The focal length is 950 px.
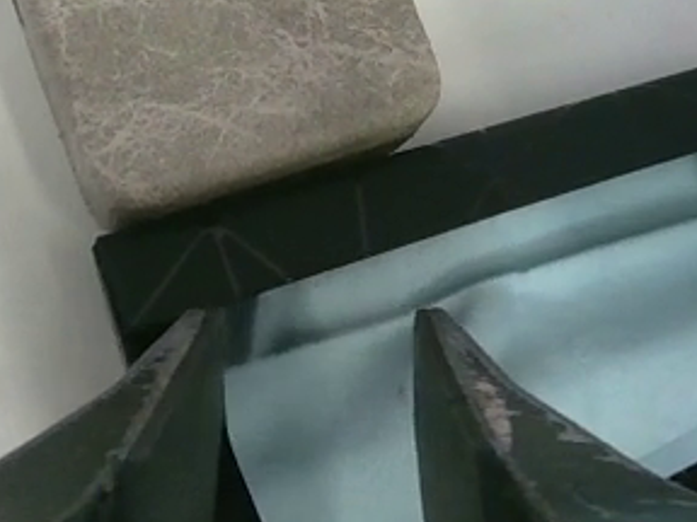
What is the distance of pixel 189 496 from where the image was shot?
0.361 feet

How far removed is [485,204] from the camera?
0.169 m

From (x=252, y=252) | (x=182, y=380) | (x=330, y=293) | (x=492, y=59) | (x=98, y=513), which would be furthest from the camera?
(x=492, y=59)

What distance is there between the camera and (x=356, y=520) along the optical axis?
0.582 feet

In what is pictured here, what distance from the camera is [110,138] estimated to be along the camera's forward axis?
5.96 inches

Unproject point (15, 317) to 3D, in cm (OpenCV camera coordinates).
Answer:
(-6.2, 1.1, 17.6)

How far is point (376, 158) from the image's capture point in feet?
0.558

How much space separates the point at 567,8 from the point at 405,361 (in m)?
0.092

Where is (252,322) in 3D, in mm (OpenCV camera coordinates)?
(-17, 11, 173)

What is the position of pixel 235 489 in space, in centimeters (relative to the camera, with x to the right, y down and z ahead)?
(-2.0, 4.1, 17.2)

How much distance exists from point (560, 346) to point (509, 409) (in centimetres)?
8.9

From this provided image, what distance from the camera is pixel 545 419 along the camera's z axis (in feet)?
0.324

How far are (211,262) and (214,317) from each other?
0.051 feet

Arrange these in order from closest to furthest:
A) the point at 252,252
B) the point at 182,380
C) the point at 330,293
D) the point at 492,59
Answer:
the point at 182,380 < the point at 252,252 < the point at 330,293 < the point at 492,59

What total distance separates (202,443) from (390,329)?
70 mm

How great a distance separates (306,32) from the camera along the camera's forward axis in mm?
163

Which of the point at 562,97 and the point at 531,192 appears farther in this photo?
the point at 562,97

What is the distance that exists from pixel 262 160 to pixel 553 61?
8.6cm

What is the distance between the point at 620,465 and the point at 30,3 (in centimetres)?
11.8

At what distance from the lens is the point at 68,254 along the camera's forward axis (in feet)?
0.590

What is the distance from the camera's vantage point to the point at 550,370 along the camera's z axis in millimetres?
186

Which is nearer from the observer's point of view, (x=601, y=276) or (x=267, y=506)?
(x=267, y=506)
